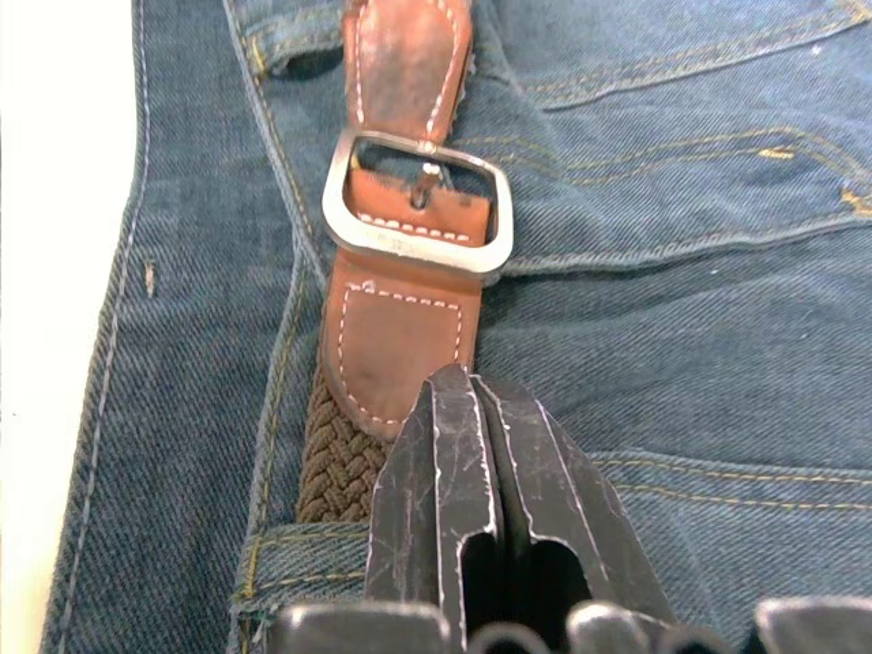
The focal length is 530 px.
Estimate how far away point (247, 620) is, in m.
0.09
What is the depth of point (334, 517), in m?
0.09
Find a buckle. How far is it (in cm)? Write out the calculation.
Location: (352, 235)
Endpoints: (326, 182), (512, 222)
Span in the image = √((512 - 326)² + (222 - 182)²) = 190 px
Real span ≈ 4.1 cm
Depth = focal length × real span / span in the image = 530 × 4.1 / 190 = 11.4 cm
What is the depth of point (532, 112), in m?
0.15
